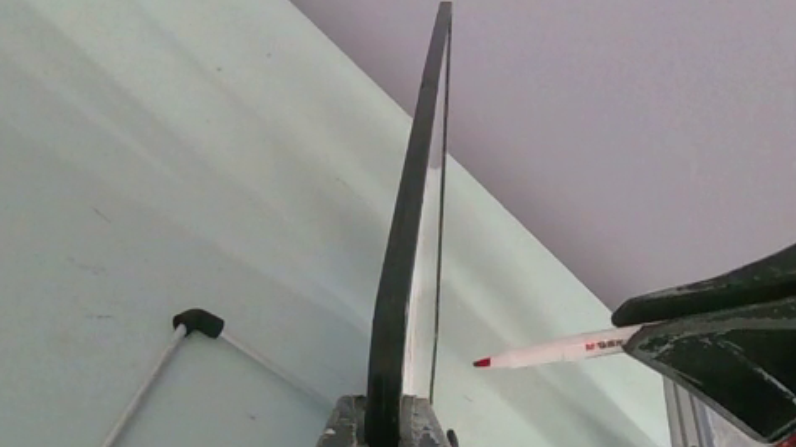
Fingertips to the marker, what's the distance, in mm?
approx 160 millimetres
